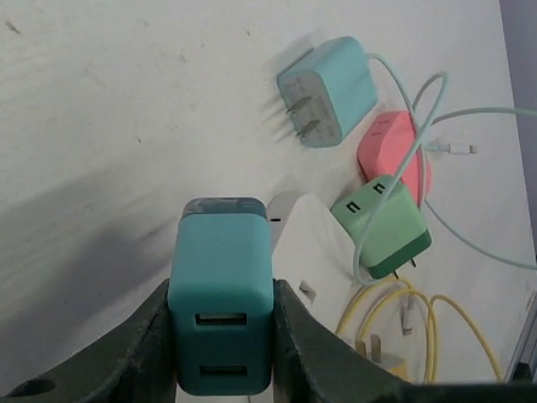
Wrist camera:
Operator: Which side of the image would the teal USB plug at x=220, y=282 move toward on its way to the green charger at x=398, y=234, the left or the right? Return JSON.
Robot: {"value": "right"}
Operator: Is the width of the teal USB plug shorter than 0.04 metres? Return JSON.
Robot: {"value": true}
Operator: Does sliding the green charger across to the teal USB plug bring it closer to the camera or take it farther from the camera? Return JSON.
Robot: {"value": "closer"}
